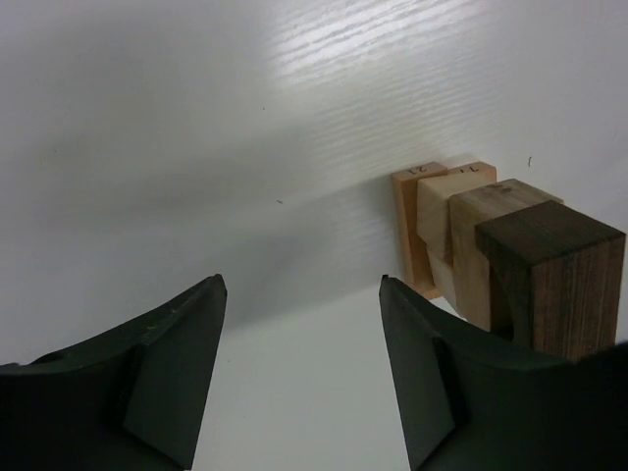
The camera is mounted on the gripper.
the surface at column 410, row 196 or the dark block located at column 554, row 280 nearer camera: the dark block located at column 554, row 280
the surface at column 88, row 153 depth: 0.168 meters
distance camera to the tower located at column 500, row 255: 0.121 meters
the surface at column 186, row 175 distance from viewpoint: 0.179 meters
camera-to-surface at column 207, row 159 distance: 0.178 meters
